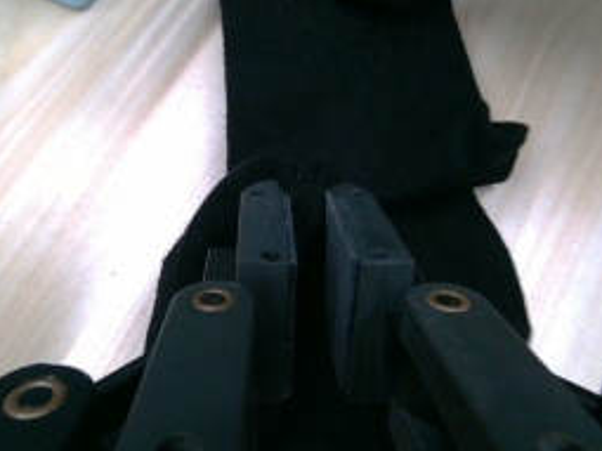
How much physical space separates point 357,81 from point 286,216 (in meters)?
0.087

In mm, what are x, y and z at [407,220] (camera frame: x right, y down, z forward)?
(32, -1, 160)

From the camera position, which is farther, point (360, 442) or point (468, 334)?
point (360, 442)

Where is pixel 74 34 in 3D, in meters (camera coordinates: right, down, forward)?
(-0.085, -0.071, 0.186)

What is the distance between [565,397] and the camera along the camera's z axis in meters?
0.059

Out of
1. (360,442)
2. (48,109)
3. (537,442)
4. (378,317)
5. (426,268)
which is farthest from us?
(48,109)

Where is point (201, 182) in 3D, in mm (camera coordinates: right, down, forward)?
(-33, -14, 167)

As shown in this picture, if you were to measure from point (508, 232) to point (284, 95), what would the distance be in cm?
8.3

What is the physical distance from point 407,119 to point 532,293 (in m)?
0.066

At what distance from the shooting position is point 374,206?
0.103m

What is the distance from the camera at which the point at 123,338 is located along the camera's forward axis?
14.9cm

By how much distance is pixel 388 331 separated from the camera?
0.277 ft

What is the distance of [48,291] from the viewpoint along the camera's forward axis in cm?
15.3

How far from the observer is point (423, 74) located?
177 millimetres

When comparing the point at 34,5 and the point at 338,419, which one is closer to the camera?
the point at 338,419

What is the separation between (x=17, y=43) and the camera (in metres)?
0.183

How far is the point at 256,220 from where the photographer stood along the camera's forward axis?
9.9cm

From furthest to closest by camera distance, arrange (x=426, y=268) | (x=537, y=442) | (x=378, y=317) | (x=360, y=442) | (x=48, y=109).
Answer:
(x=48, y=109)
(x=426, y=268)
(x=360, y=442)
(x=378, y=317)
(x=537, y=442)

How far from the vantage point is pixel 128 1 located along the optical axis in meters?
0.191

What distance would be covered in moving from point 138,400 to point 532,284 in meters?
0.135

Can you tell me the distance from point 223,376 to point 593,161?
0.160 m

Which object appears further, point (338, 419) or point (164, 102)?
point (164, 102)

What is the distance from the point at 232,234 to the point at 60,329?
0.060 m
